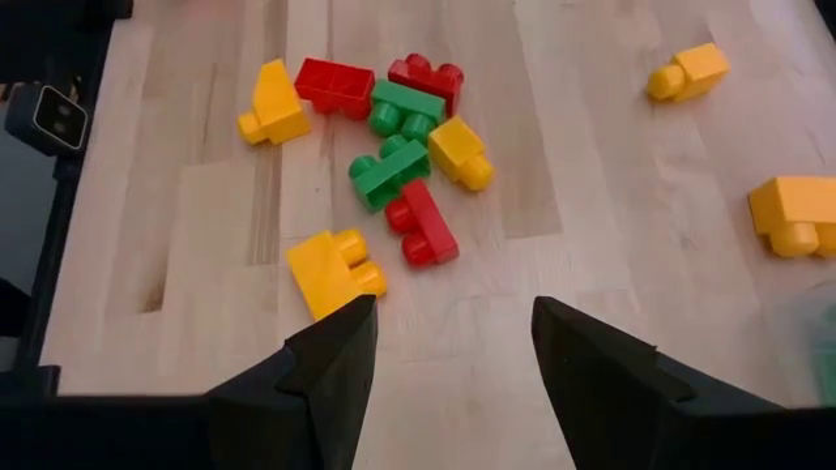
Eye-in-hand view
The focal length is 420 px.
Sweeping your eyes across the image from right to left, which do you reach first, the yellow block @ (277, 123) or the red block @ (413, 216)?
=> The red block.
Suppose the image is rotated so its right edge becomes the top edge. Would the red block @ (413, 216) be below or above the yellow block @ (277, 123)?
=> Above.
